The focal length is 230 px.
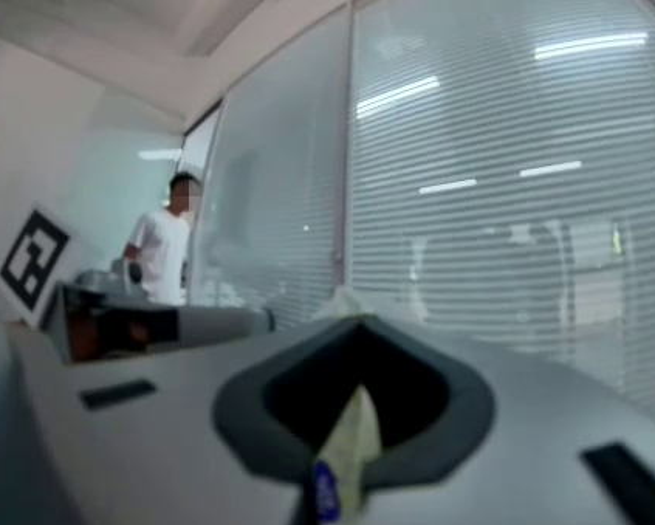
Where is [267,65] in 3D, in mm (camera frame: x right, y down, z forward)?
(-392, -1107, 1039)

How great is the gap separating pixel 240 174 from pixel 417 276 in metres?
0.94

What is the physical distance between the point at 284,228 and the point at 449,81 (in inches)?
27.79

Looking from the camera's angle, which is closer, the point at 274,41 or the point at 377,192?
the point at 377,192

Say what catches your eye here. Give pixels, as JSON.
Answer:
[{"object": "tissue pack", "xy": [347, 446]}]

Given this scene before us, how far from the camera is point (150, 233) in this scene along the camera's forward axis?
1.22 m

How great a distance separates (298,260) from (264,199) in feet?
1.07

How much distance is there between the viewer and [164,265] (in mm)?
1295

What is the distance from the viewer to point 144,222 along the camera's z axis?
1218mm

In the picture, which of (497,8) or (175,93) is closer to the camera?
(497,8)

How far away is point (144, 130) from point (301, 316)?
227.2 cm

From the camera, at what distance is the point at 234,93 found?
1260mm

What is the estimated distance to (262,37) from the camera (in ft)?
3.77

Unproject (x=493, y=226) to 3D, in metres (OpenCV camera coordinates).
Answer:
(0.345, -0.061, 0.414)

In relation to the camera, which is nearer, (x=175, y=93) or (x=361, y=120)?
(x=361, y=120)

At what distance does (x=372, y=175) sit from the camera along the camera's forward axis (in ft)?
1.99

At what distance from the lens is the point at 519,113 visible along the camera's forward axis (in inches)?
13.68

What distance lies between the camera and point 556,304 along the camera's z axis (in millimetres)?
335
